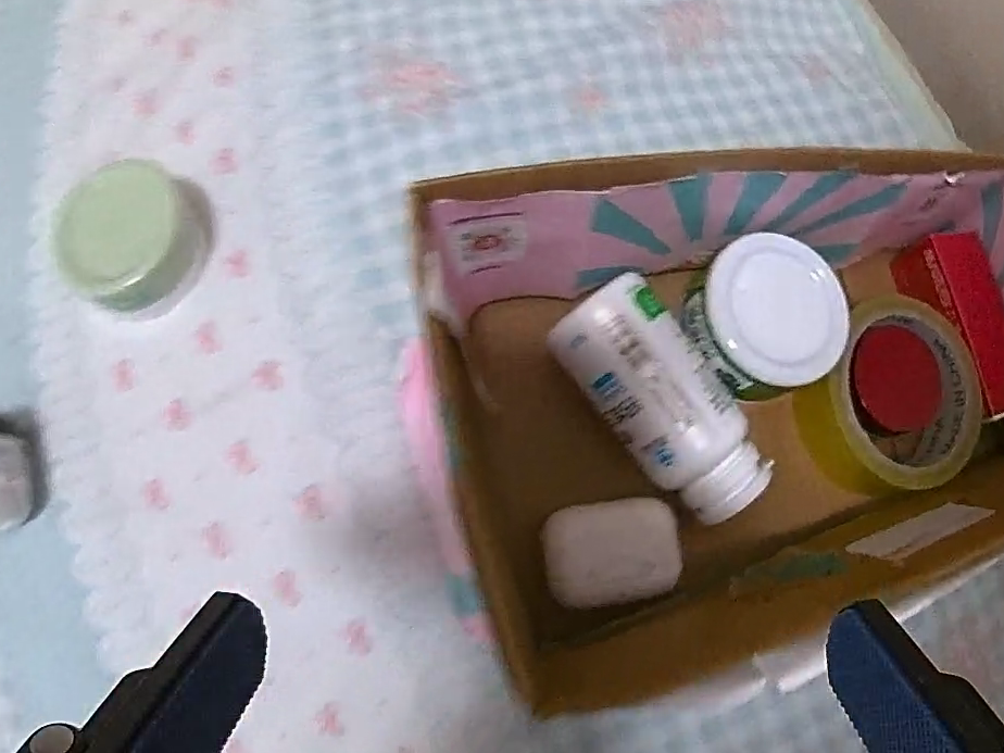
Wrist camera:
**If the image were flipped left-to-right, on which side of the white bottle at (659, 400) would the pale green-lidded jar be, right or left?**
Right

**If y increases upward from the bottom of the image, is the y of the pale green-lidded jar minus the y of the white bottle at (659, 400) positive or negative?**
Positive

**The pale green-lidded jar sits toward which compass direction, east or west, if this photo was taken with the camera level and looking south?**
East

**If the screen darkens row by row starting at the top, which of the white bottle at (659, 400) or the pale green-lidded jar goes dark first?**
The pale green-lidded jar

